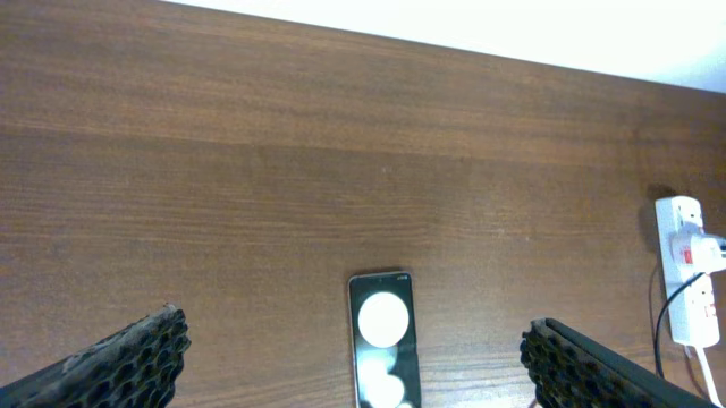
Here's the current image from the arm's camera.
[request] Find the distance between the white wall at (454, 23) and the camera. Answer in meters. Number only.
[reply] 0.433
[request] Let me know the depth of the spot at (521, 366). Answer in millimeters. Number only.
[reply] 437
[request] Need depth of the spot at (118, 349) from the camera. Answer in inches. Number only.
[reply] 2.8
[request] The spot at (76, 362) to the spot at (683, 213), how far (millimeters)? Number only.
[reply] 690
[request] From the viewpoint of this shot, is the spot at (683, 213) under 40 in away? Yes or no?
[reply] Yes.
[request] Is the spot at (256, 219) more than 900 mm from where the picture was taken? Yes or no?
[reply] No.
